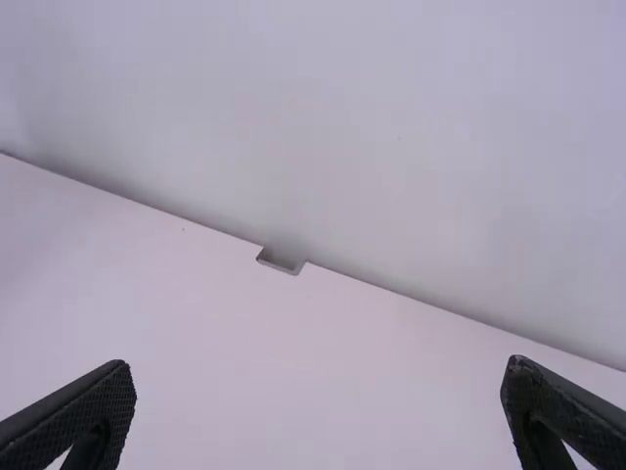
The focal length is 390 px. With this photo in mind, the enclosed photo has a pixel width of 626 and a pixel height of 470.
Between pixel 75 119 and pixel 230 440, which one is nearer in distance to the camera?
pixel 230 440

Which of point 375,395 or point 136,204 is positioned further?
point 136,204

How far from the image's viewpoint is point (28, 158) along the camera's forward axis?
0.70 metres

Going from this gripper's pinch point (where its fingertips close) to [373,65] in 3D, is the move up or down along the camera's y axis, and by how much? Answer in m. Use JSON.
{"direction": "up", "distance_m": 0.205}

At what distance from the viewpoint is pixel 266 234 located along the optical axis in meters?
0.57

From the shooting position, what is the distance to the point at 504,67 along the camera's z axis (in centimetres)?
33.0

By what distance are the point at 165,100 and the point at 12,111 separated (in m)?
0.34

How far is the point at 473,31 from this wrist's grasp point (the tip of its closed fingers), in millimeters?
339

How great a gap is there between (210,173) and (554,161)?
16.46 inches

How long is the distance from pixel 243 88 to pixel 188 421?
361 mm

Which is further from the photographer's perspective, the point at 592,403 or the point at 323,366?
the point at 323,366

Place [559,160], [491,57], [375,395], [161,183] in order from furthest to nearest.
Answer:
1. [161,183]
2. [375,395]
3. [559,160]
4. [491,57]

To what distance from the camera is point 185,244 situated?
547 millimetres

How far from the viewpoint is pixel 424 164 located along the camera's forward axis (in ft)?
1.36

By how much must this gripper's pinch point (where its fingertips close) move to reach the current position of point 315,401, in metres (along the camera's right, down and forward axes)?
(0.001, 0.132, 0.300)

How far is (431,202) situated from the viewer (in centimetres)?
43.8

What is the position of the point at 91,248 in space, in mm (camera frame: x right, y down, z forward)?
(-307, 12, 525)

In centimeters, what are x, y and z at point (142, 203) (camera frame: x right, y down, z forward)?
(-29.1, -6.2, 64.7)

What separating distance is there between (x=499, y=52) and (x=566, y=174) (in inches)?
5.26

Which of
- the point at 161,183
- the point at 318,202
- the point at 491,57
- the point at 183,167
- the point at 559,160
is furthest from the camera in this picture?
the point at 161,183

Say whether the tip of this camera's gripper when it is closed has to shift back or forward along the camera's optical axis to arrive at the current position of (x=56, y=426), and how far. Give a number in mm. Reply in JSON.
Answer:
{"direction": "back", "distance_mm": 26}

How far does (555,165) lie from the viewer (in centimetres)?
36.2

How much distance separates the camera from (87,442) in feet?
0.27

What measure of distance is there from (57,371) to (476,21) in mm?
520

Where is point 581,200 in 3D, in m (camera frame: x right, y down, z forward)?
(0.261, -0.038, 0.371)

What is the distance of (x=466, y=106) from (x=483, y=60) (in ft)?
0.14

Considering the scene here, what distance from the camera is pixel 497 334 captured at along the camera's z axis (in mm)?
478
